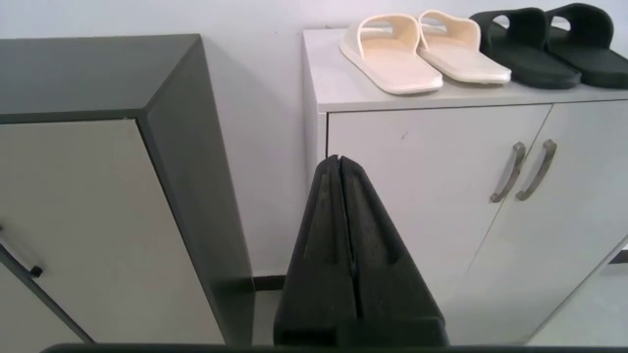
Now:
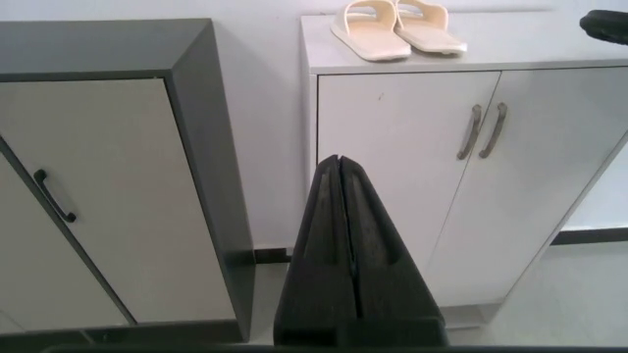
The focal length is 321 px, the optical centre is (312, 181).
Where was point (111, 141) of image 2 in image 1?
[76, 191]
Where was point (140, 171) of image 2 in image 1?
[114, 222]
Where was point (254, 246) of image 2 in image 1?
[253, 273]
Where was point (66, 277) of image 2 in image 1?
[37, 329]
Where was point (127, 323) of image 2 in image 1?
out of view
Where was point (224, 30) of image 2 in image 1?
[215, 48]
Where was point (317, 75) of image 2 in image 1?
[326, 113]
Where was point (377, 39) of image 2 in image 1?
[399, 66]
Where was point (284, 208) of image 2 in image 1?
[286, 235]
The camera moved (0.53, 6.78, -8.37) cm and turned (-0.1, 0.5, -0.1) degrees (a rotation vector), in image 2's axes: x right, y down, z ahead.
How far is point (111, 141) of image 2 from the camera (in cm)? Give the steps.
In image 1: (76, 191)
Lens distortion: small
With the camera's turn undone = (76, 191) rotated by (0.1, -0.5, 0.1) degrees = (72, 190)
Parallax in y = 190 - 141 = 49 px
Pixels from centre = 190 - 181 = 9 px
Depth = (focal length * move down - pixels from centre * move ahead) / parallax = (321 * 6.78 - 9 * (-8.37)) / 49 = (2176.38 - (-75.33)) / 49 = 2251.71 / 49 = 46.0 cm
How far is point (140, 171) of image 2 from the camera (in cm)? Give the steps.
In image 1: (114, 222)
Lens distortion: small
With the camera's turn undone = (114, 222) rotated by (0.1, -0.5, 0.1) degrees = (110, 221)
Parallax in y = 221 - 171 = 50 px
Pixels from centre = 221 - 181 = 40 px
Depth = (focal length * move down - pixels from centre * move ahead) / parallax = (321 * 6.78 - 40 * (-8.37)) / 50 = (2176.38 - (-334.8)) / 50 = 2511.18 / 50 = 50.2 cm
